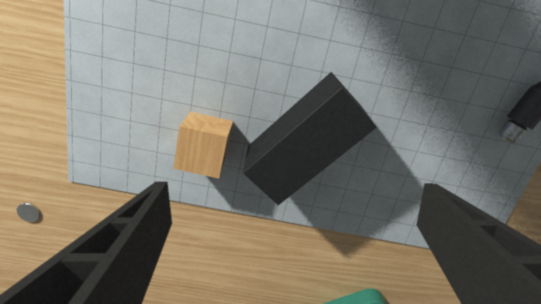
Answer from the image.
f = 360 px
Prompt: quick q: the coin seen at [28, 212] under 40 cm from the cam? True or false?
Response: True.

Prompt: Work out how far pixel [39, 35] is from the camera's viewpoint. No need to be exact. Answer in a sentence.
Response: I'd say 25 cm.

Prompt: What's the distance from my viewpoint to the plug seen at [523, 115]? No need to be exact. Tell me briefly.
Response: 25 cm.

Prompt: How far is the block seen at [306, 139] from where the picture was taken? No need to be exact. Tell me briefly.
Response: Estimated at 22 cm.

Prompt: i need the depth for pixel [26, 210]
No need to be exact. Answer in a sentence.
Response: Pixel [26, 210] sits about 31 cm away.

